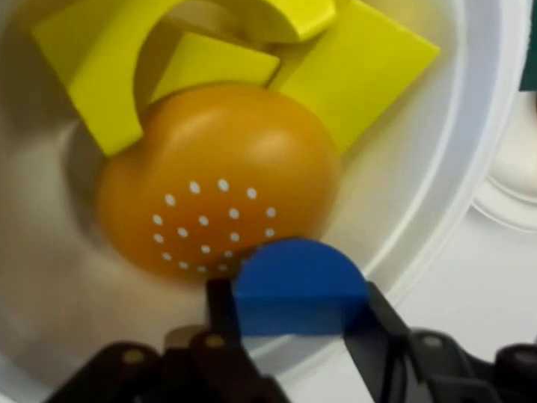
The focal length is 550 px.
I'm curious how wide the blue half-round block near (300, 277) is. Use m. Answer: 0.037
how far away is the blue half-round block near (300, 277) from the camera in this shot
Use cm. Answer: 15.1
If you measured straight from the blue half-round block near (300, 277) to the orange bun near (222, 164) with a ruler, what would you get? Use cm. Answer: 3.8
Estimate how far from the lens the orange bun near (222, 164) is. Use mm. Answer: 144
